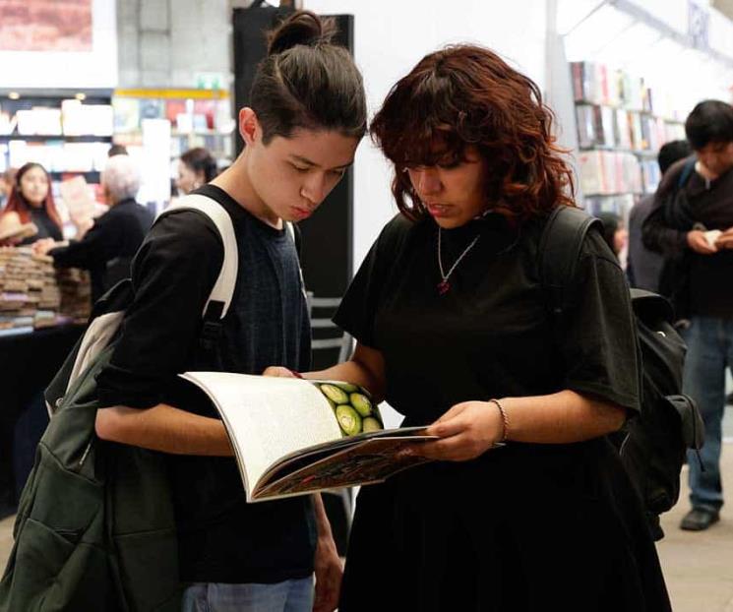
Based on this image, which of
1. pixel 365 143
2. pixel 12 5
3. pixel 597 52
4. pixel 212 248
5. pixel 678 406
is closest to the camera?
pixel 212 248

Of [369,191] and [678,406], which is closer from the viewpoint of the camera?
[678,406]

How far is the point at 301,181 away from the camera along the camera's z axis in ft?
5.40

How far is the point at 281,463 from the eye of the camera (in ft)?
4.42

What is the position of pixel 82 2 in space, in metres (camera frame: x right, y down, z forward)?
(-2.29, -2.44, 9.77)

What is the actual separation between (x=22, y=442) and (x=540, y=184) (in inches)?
177

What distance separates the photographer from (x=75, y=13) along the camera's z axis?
9750 mm

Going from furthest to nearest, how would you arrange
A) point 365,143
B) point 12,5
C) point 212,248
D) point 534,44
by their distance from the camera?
point 12,5, point 534,44, point 365,143, point 212,248

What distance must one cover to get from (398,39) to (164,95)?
6940 millimetres

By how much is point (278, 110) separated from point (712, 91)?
9447 millimetres

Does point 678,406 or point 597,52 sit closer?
point 678,406

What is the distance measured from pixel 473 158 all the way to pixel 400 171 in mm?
147

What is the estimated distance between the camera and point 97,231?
19.7ft

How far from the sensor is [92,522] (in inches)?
62.6

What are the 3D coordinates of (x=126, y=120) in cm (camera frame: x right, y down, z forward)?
(-208, -161, 1054)

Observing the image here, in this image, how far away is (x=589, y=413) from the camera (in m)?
1.57

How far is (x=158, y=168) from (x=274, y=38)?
342 inches

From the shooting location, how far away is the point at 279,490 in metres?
1.45

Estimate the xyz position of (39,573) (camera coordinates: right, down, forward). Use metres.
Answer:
(-0.43, 0.35, 1.60)

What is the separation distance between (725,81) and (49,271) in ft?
23.0

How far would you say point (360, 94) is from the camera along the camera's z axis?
1.67m

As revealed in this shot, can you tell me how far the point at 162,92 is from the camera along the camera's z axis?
10.9 m

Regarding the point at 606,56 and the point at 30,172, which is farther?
the point at 606,56
